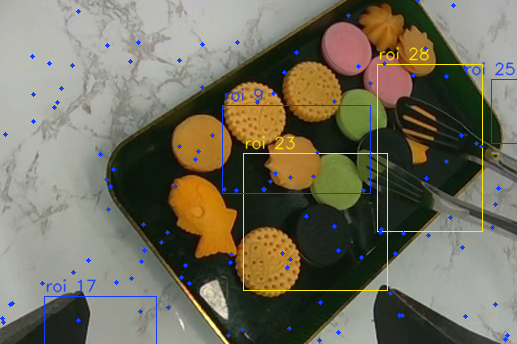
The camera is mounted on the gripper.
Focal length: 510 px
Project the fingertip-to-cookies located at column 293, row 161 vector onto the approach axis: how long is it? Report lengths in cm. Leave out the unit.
19.7
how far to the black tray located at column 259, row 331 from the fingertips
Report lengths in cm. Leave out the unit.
21.3
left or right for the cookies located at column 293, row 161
right
